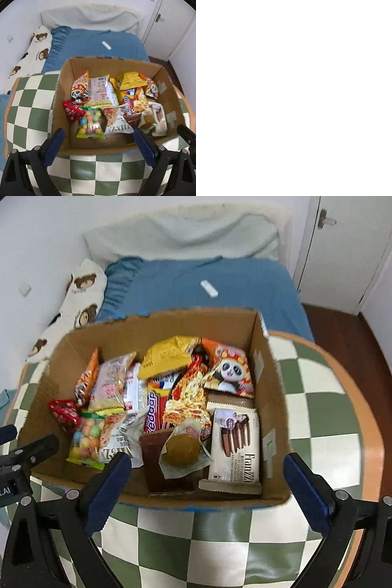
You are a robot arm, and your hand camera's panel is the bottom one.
Need depth of the spot at (245,468) from the camera.
[A] 14.0 cm
[B] 20.3 cm
[C] 29.5 cm
[D] 9.7 cm
B

The spot at (328,256) is how far from the camera?
[A] 40.1 cm
[B] 61.5 cm
[C] 144.5 cm
[D] 94.2 cm
D

Is the distance from the camera to the snacks at (177,407) greater than the distance to the spot at (360,356)?
[A] Yes
[B] No
B

From this vantage point, how far off is the spot at (184,403)?
[A] 103.4 cm
[B] 25.0 cm
[C] 50.8 cm
[D] 12.3 cm
B

